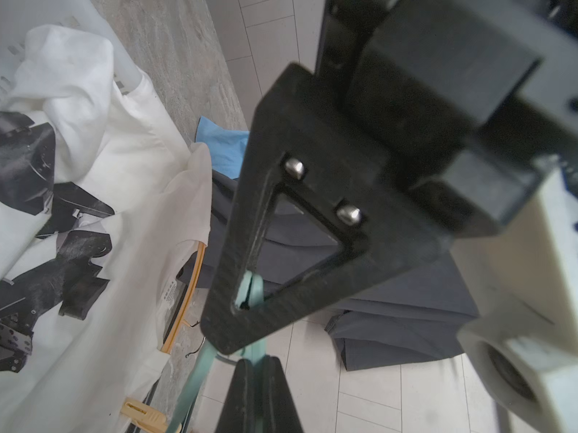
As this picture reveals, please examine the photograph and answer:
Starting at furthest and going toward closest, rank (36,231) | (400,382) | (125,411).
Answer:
(400,382)
(125,411)
(36,231)

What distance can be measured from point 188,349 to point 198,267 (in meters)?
0.299

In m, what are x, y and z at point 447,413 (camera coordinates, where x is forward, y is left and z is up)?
(0.525, -0.320, -0.377)

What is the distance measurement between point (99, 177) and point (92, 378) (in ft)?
0.607

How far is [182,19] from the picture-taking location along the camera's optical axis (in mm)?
467

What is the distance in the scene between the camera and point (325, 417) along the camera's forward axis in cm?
54.2

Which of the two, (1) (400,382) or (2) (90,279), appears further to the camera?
(1) (400,382)

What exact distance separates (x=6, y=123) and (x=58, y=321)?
145 mm

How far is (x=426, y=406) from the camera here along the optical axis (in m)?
0.535

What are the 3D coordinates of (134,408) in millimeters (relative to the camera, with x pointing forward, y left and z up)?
(235, 168, -195)

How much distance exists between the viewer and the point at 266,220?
8.2cm

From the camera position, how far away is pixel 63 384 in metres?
0.158

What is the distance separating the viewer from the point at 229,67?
2.242 feet

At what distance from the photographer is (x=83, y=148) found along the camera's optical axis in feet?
0.669

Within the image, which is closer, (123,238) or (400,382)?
(123,238)

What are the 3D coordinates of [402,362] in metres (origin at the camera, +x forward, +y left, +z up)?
(0.537, -0.235, -0.291)

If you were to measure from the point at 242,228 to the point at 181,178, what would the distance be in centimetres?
25.3

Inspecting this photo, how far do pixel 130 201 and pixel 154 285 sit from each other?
3.70 inches

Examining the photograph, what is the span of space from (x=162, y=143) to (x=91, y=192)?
0.099 metres

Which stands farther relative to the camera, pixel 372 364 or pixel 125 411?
pixel 372 364

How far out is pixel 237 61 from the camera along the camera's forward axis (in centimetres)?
67.3

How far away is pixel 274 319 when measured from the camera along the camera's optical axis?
0.085 metres

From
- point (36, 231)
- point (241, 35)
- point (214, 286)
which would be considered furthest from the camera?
point (241, 35)
